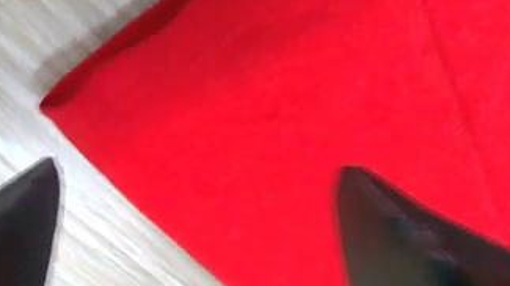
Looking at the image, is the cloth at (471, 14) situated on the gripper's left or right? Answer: right
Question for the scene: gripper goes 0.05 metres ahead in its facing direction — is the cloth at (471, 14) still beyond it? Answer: Yes
